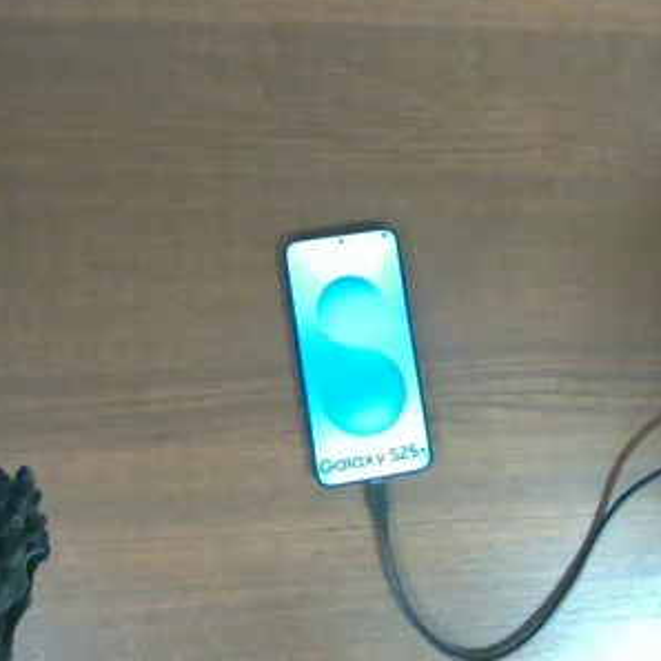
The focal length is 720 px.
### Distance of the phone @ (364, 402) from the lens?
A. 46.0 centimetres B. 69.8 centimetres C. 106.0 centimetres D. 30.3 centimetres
A.

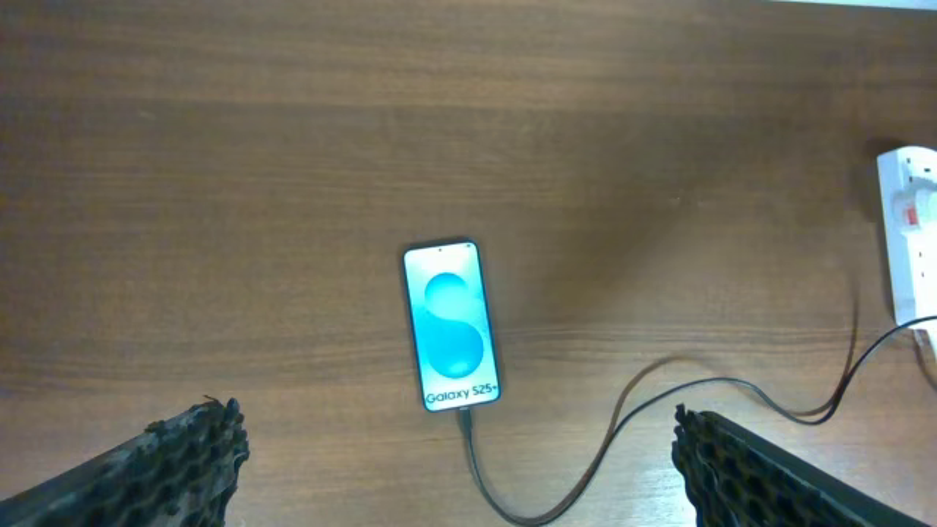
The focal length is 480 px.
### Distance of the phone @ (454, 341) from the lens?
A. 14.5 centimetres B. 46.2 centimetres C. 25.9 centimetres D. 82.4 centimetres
B.

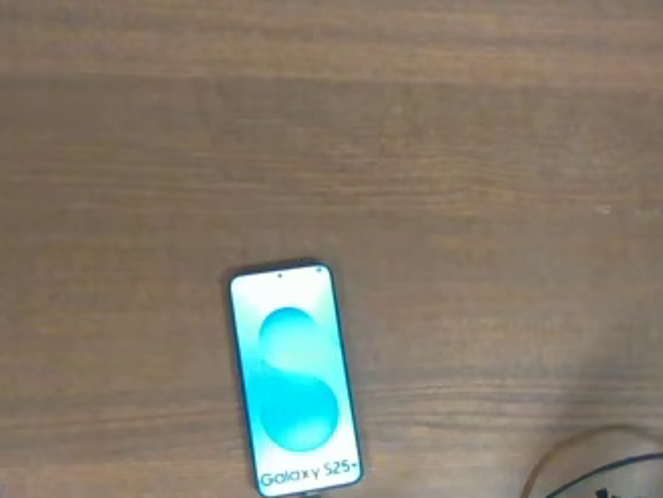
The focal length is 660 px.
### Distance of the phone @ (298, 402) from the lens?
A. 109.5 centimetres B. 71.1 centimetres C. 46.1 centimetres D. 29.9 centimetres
C.

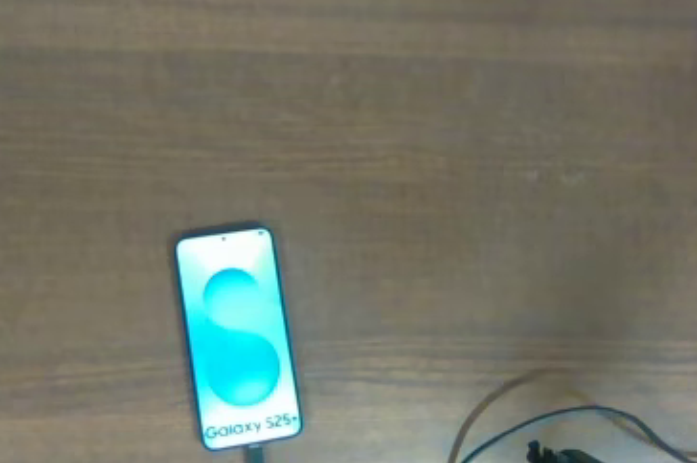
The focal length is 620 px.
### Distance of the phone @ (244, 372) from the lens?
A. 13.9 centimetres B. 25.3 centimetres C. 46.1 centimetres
C.

